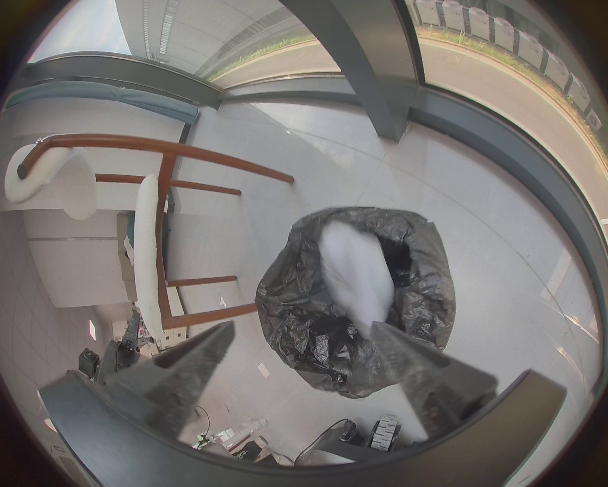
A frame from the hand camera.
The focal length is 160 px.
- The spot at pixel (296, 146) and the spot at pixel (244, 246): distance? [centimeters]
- Roughly 44.6 centimeters.
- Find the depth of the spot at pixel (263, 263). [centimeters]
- Roughly 61.5 centimeters.
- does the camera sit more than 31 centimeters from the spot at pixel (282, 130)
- Yes.
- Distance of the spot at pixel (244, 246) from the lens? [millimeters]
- Roughly 688 millimeters.
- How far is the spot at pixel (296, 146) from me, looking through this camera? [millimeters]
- Roughly 501 millimeters.
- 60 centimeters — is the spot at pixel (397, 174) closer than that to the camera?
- Yes.
